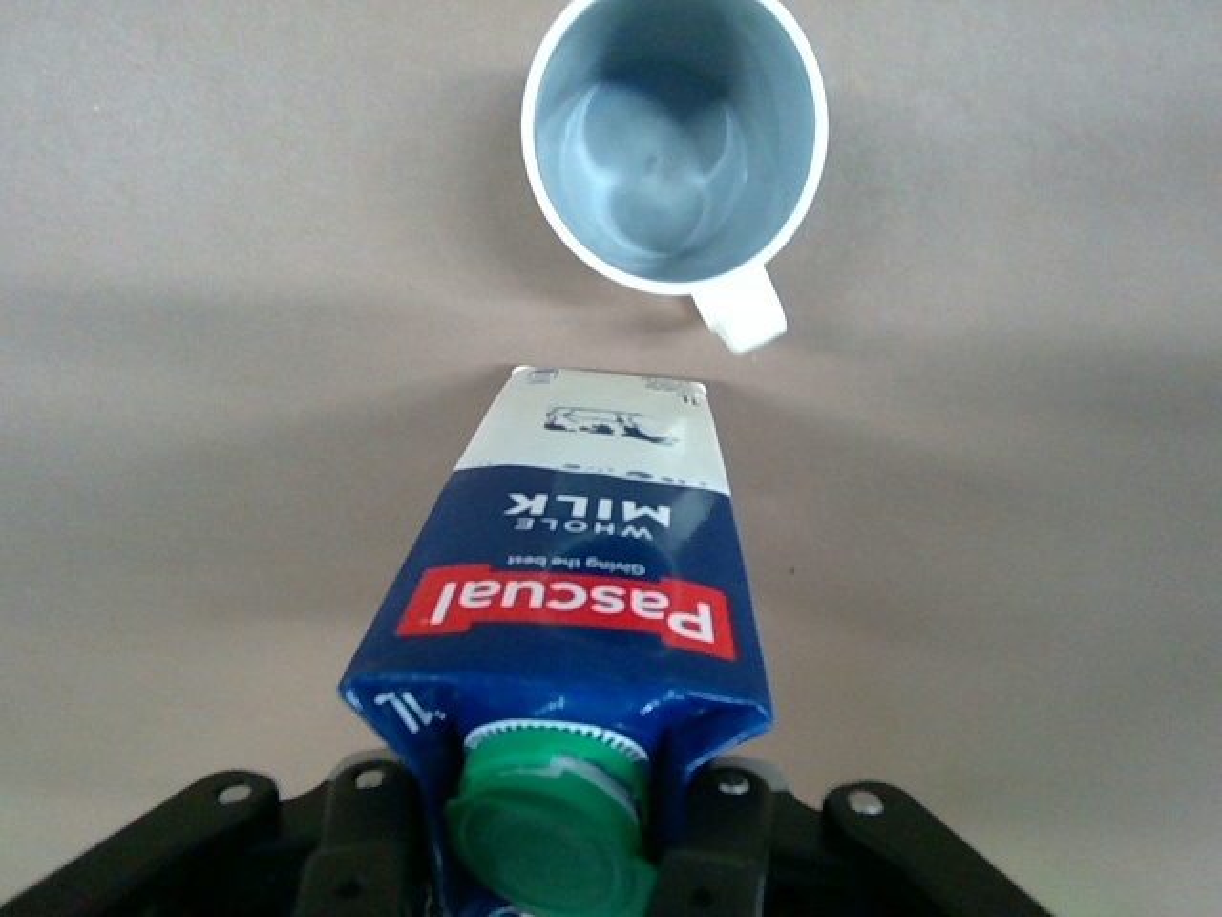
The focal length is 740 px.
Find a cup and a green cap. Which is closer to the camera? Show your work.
Cup: pixel (676, 113), depth ~ 27.3 cm
Green cap: pixel (545, 810), depth ~ 10.5 cm
Depths: 10.5 < 27.3
Closer: green cap
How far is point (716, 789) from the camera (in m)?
0.115
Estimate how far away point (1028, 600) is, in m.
0.343
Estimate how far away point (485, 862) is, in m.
0.112
